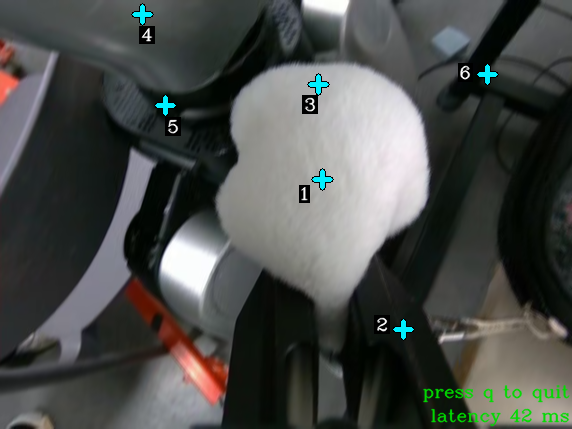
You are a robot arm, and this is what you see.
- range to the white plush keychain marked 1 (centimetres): 5.9
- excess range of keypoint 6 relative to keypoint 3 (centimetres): 66.7
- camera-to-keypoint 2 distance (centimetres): 6.5
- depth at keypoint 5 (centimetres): 21.0
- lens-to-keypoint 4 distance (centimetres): 12.1
